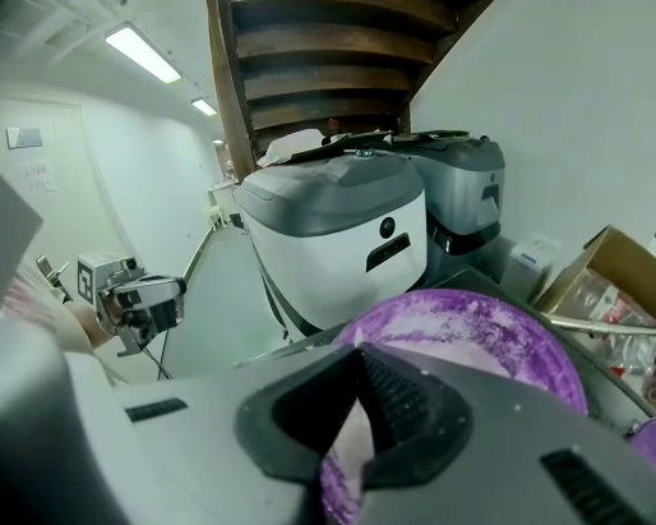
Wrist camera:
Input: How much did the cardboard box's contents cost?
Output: Can't tell from the photo.
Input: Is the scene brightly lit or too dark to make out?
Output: Fairly bright, with ceiling lights.
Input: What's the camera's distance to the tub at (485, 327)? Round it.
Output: 12 cm.
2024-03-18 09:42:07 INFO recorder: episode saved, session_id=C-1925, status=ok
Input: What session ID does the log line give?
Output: C-1925
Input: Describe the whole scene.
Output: The camera looks over a grey and black gripper at a round purple container with pale smears inside. Behind it are two rounded grey and white machines or cases under a wooden staircase, with an open cardboard box to the right. On the left, a corridor with white walls and ceiling lights runs into the distance, and a hand-held device is visible near the edge.
